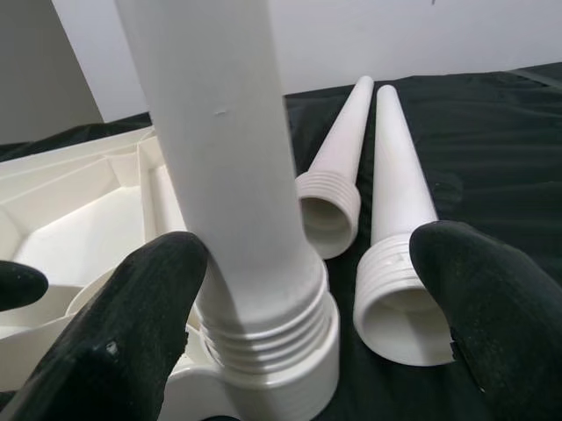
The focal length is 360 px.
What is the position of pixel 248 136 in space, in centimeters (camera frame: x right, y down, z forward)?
(-0.8, -1.7, 8.6)

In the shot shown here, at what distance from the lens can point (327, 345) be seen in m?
0.123

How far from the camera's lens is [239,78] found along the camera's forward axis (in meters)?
0.081

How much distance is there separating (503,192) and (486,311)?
208 millimetres

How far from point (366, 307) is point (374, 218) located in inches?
2.60

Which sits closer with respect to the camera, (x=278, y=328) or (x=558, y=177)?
(x=278, y=328)

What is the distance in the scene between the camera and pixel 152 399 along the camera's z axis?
0.063 m

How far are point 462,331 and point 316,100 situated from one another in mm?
475

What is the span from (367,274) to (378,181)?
0.302 ft

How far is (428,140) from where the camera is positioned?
339 millimetres

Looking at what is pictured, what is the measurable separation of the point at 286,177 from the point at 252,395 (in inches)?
2.89

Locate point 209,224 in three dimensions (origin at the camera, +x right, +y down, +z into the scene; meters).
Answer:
(-0.019, 0.005, 0.097)

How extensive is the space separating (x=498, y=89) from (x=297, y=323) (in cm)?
47.1

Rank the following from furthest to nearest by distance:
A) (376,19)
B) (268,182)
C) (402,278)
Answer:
(376,19) > (402,278) > (268,182)

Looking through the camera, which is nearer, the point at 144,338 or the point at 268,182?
the point at 144,338

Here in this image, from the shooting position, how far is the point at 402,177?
20.8 cm

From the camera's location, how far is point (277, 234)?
10.1 cm

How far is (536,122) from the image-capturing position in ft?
1.109

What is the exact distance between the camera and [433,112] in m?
0.411

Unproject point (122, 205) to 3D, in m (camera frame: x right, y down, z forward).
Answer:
(-0.142, 0.000, 0.319)

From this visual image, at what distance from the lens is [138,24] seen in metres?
0.077

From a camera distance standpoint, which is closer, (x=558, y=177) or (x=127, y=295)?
(x=127, y=295)

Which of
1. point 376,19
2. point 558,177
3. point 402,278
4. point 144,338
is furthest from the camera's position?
point 376,19
